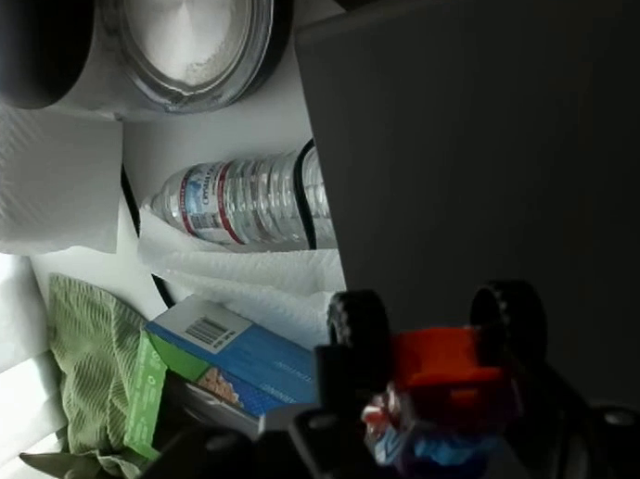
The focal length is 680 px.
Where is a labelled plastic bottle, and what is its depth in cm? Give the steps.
Pixel: (227, 201)
Edge pixels: (231, 161), (244, 244)
Size in pixels = √((244 − 231)² + (244 − 161)²) = 84 px
True size ≈ 6.2 cm
Depth = focal length × true size / size in pixels = 680 × 6.2 / 84 = 50.2 cm
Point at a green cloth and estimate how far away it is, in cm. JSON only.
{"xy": [96, 326], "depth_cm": 70.8}
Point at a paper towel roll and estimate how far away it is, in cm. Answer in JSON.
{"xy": [30, 159], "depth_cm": 53.2}
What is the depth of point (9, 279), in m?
0.721
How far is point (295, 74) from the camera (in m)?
0.495
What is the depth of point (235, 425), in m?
0.575
